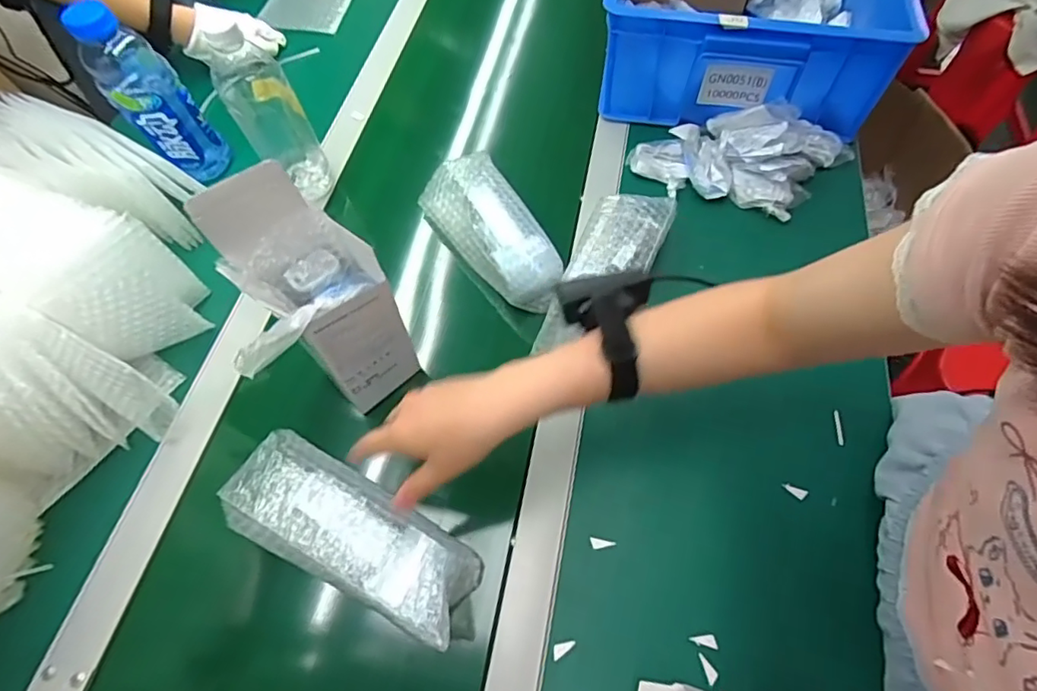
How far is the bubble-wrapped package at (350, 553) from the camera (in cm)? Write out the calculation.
Endpoints: (225, 483), (474, 636)
True size ~ 23.7 cm
Size in pixels = sqrt((474 - 225)**2 + (636 - 483)**2) = 292 px
Focal length ~ 560 px
Distance = focal length * true size / size in pixels = 560 * 23.7 / 292 = 45.5 cm
